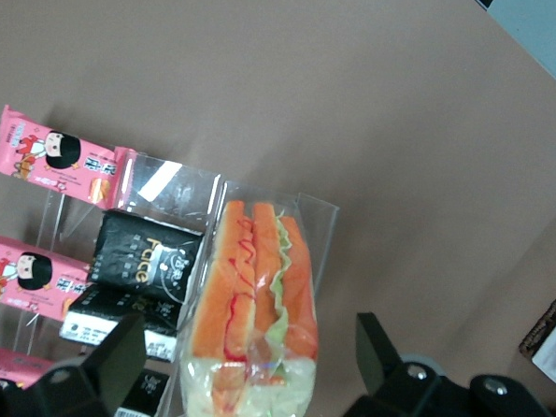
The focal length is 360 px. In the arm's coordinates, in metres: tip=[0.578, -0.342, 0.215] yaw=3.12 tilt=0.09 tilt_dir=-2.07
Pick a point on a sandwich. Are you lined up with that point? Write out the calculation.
Sandwich: pixel (254, 304)
Spot straight below the gripper: (253, 316)
Offset right in the picture: about 0.001 m
Offset up in the picture: about 0.008 m
Picture right, in the arm's axes = (cos(yaw), sin(yaw)) = (cos(3.12), sin(3.12)) = (-1.000, 0.022)
Picture up, in the arm's axes = (-sin(yaw), cos(yaw)) = (-0.022, -1.000)
Move = offset right * picture right + offset up * picture up = 0.001 * (-1.000, 0.022) + 0.008 * (-0.022, -1.000) = (-0.001, -0.008) m
Goal = tip + move = (0.578, -0.342) + (-0.001, -0.008) = (0.577, -0.350) m
Distance to move = sqrt((-0.001)^2 + (-0.008)^2) = 0.008 m
Lined up (within 0.02 m)? 0.008 < 0.02, so yes
